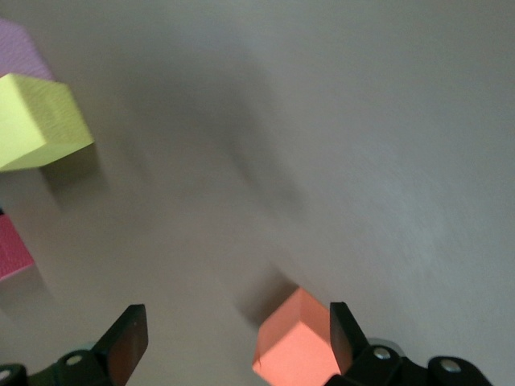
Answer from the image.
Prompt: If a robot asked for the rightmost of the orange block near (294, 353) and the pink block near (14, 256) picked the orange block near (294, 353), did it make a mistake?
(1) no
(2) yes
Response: (1) no

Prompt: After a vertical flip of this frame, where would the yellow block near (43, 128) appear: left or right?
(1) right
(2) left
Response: (2) left

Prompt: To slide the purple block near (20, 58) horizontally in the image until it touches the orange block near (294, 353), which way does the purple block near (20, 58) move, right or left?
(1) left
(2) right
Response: (2) right

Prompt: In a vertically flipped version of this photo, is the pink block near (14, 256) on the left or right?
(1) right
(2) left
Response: (2) left

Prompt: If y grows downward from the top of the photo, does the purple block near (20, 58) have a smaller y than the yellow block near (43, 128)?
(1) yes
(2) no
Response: (1) yes

